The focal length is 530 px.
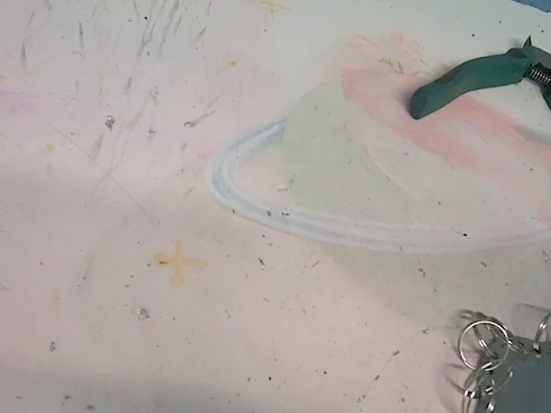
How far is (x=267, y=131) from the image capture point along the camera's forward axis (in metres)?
0.308

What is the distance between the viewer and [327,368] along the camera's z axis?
0.224m

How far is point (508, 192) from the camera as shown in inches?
13.35

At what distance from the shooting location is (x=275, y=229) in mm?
264

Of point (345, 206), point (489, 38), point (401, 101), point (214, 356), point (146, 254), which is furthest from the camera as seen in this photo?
point (489, 38)

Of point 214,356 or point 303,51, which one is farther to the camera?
point 303,51

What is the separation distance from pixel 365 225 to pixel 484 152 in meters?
0.123

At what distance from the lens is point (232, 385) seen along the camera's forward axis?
0.207 m

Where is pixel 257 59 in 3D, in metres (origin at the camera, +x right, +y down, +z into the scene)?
(-0.012, -0.081, 0.346)

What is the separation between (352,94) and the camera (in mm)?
354

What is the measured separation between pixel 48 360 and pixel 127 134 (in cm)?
12.0

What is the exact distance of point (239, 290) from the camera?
23.6cm

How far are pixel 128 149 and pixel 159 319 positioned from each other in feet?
0.299

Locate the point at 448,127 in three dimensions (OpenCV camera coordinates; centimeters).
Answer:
(11.4, -4.5, 36.3)

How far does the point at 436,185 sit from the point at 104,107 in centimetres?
19.2

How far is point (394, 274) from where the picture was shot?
0.270 m

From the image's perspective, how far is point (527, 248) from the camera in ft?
1.025

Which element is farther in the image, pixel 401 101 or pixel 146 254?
pixel 401 101

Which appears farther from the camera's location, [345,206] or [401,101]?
[401,101]

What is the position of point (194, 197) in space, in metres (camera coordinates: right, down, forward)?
(-0.040, -0.002, 0.263)

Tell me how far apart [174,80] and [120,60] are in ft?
0.101

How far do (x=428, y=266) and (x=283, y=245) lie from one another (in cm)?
8.1

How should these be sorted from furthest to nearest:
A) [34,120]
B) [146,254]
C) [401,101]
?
[401,101] → [34,120] → [146,254]
